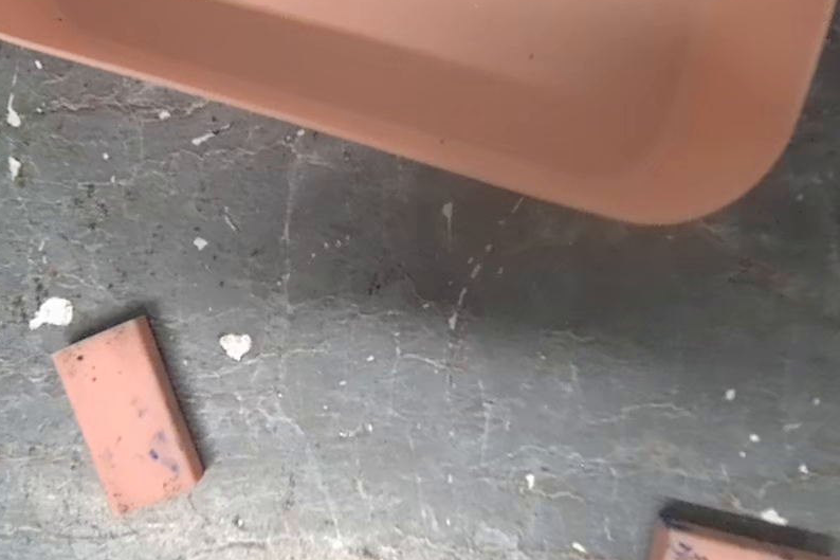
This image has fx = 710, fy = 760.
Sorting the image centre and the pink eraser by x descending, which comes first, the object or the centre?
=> The centre.
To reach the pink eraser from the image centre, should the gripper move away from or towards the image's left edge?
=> Towards.
